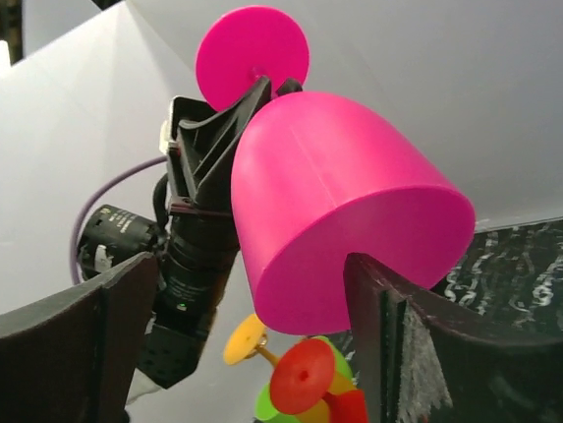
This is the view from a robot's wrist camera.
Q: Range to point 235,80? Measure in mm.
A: 240
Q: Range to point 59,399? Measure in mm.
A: 75
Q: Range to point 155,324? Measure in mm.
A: 314
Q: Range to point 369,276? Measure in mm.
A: 116
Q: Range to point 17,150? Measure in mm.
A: 791
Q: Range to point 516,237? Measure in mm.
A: 765
